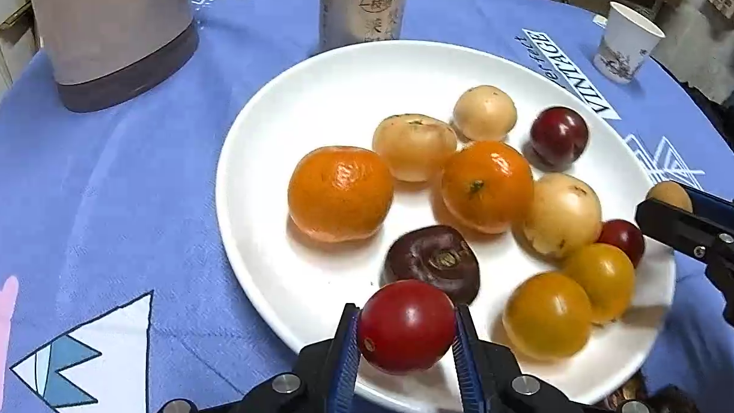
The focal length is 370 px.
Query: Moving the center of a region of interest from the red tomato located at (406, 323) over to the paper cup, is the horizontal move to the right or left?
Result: right
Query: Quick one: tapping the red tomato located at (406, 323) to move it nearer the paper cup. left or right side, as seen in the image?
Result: left
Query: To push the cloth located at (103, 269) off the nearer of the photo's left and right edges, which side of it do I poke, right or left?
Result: right
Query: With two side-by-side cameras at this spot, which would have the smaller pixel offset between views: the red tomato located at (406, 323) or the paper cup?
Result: the paper cup
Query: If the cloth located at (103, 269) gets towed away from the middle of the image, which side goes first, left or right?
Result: left
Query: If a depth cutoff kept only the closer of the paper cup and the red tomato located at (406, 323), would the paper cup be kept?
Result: no
